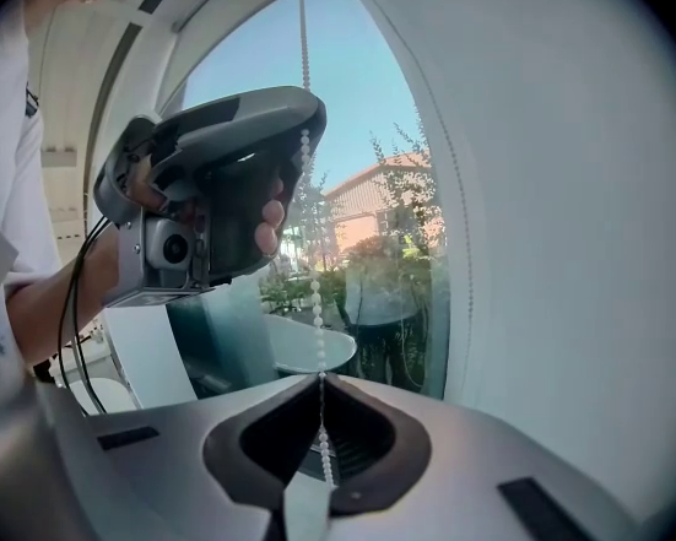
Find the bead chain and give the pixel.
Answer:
(309, 249)

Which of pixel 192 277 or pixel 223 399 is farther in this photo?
pixel 192 277

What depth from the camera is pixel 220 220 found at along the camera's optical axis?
12.2cm

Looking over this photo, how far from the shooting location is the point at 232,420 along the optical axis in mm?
37

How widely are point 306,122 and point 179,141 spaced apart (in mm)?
82

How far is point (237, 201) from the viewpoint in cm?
12.0

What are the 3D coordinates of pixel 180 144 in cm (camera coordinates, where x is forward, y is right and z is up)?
(8.2, -9.7, 8.2)

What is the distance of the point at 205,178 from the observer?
0.11 m

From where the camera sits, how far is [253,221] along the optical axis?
0.12 metres

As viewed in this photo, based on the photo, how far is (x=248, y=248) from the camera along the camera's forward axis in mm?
125

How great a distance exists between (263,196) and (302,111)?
0.06 metres

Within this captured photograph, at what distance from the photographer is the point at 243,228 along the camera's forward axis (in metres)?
0.12

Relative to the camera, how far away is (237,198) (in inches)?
4.71

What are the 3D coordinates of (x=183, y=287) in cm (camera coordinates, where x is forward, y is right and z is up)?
(11.5, -11.9, -1.2)

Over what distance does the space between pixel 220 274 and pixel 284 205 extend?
7.2cm

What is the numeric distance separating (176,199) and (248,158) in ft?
0.21

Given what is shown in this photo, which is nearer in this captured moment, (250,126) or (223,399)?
(223,399)
